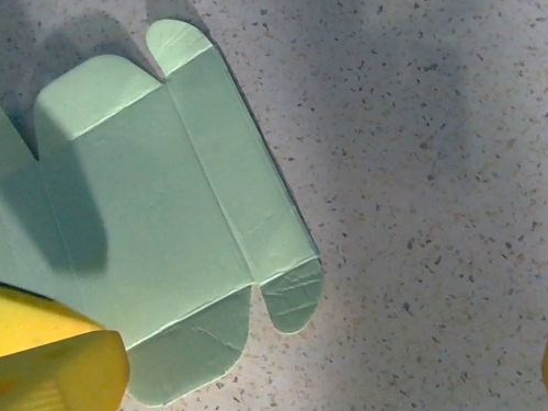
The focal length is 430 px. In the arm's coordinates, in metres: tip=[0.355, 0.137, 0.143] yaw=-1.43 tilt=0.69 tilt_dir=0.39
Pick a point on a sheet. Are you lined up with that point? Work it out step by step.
Sheet: at (162, 210)
Spot straight below the gripper: (384, 310)
Error right in the image ≈ -0.130 m
Error up in the image ≈ 0.057 m
Image right, in the arm's axes = (cos(yaw), sin(yaw)) = (cos(-1.43), sin(-1.43)) = (0.140, -0.990)
Image up, in the arm's axes = (-sin(yaw), cos(yaw)) = (0.990, 0.140)
Move = error right × image right + error up × image up = -0.130 × (0.140, -0.990) + 0.057 × (0.990, 0.140) = (0.038, 0.137) m
Goal = tip + move = (0.355, 0.137) + (0.038, 0.137) = (0.393, 0.274) m
Length of the move = √(0.038² + 0.137²) = 0.142 m
Lined up (within 0.02 m)? 0.142 ≥ 0.02, so no
